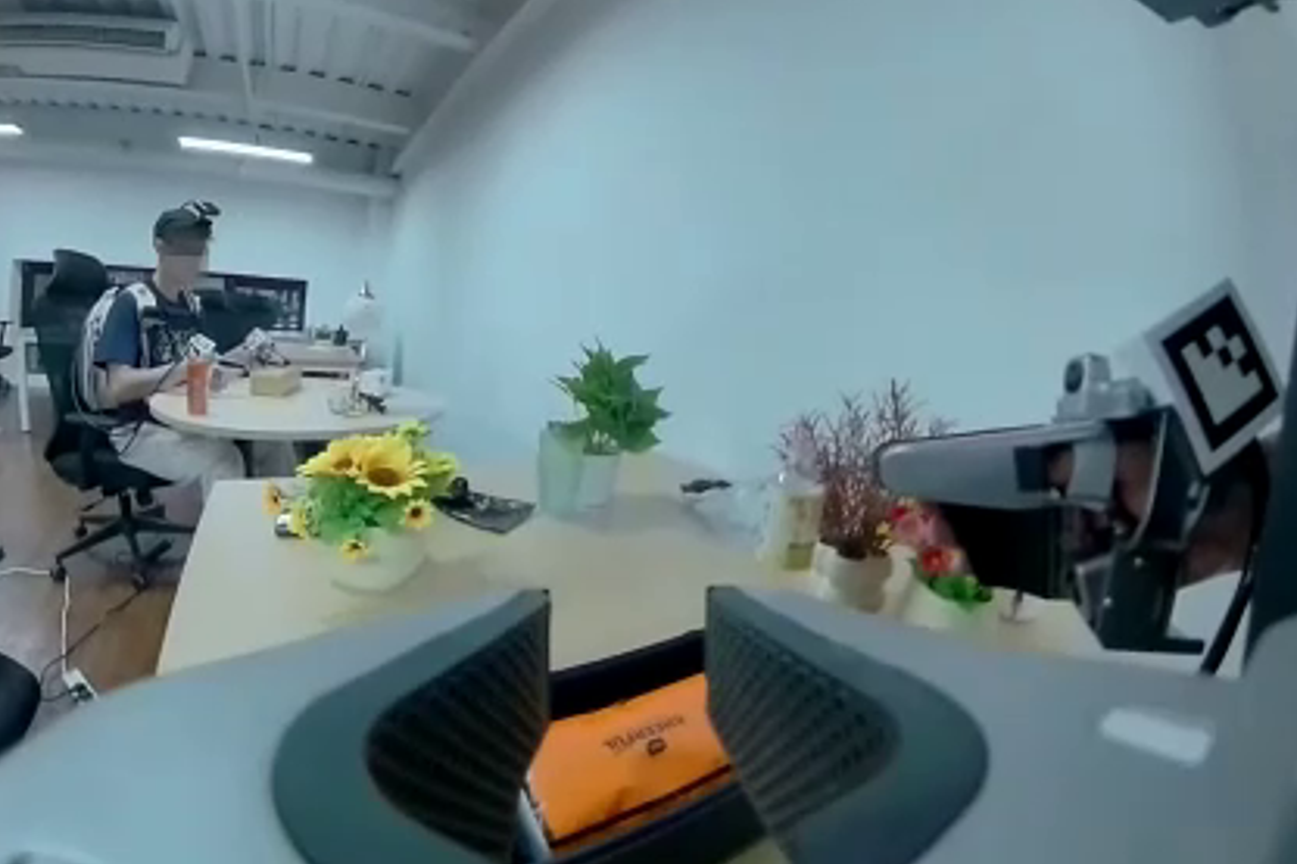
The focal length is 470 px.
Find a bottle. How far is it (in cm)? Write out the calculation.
Pixel: (793, 525)
Endpoints: (783, 569), (805, 455)
Size in pixels = sqrt((805 - 783)^2 + (569 - 455)^2) = 116 px
True size: about 12.4 cm
Depth = focal length * true size / size in pixels = 470 * 12.4 / 116 = 50.2 cm
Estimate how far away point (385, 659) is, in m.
0.059
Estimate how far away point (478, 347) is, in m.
2.529
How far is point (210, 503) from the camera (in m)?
0.576
